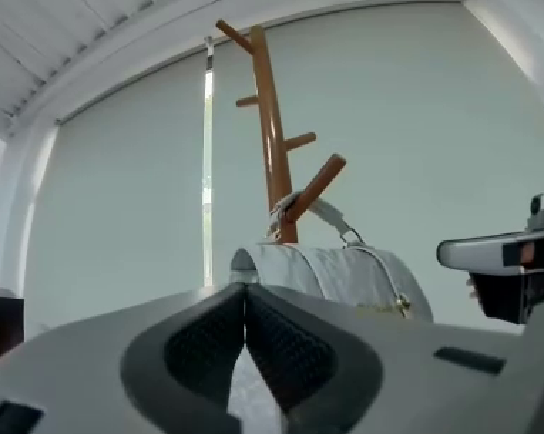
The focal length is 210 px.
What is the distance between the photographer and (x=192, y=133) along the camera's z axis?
91.9 centimetres

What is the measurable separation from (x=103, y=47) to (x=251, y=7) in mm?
1112

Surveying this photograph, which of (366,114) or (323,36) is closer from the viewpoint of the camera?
(366,114)

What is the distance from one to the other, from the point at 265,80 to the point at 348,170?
0.522 metres

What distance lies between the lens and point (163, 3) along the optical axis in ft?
2.804

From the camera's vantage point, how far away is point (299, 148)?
2.613ft

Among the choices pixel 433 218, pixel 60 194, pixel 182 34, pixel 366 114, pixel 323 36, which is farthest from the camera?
pixel 60 194

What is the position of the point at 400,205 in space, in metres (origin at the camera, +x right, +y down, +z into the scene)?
(0.435, -0.028, 0.689)

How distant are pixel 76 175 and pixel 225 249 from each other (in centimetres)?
123.9

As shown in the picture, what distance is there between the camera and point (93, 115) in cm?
118.6

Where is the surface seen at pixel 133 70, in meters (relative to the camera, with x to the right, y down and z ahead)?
(-0.962, -1.017, 1.093)

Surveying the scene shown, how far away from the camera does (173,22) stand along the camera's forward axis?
35.86 inches

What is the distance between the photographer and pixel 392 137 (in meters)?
0.731

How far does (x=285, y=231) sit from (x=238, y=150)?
675 millimetres

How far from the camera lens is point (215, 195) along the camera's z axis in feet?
2.717

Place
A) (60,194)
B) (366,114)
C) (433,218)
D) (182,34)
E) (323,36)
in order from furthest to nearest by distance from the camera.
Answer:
1. (60,194)
2. (182,34)
3. (323,36)
4. (366,114)
5. (433,218)

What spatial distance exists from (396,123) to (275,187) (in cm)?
73.4

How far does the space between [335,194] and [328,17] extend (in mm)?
1050

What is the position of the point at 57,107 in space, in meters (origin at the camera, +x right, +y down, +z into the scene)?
(-1.914, -0.927, 1.198)

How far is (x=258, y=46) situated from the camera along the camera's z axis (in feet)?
1.085

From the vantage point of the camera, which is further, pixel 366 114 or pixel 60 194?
pixel 60 194

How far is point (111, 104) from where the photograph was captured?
115.2 centimetres

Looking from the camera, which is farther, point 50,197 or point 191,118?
point 50,197
